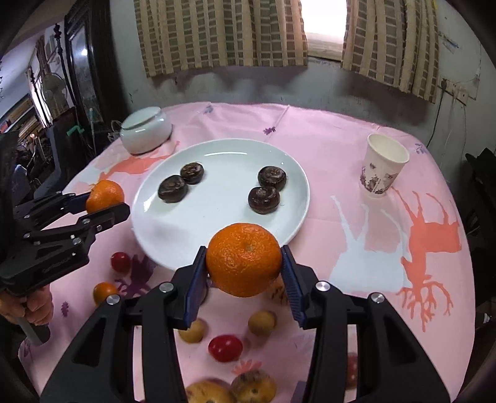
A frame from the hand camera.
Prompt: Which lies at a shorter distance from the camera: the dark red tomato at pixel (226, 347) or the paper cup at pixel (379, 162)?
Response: The dark red tomato

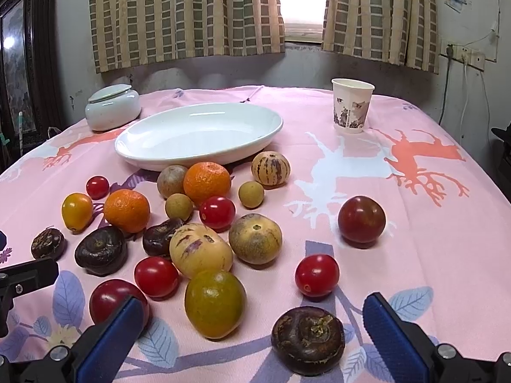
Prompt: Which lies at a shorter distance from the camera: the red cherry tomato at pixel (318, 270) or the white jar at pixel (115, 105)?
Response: The red cherry tomato

